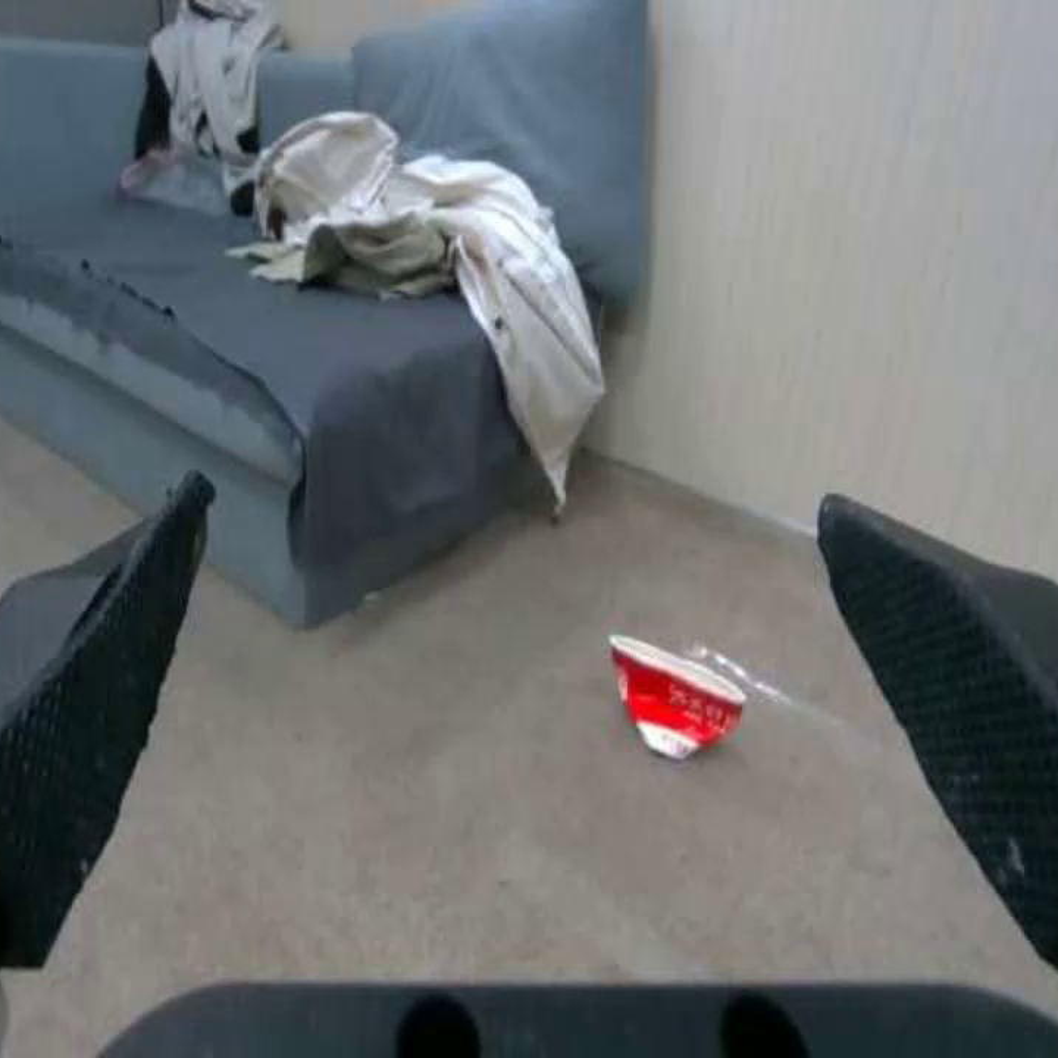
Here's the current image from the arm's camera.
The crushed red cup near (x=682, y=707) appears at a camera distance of 0.82 meters.
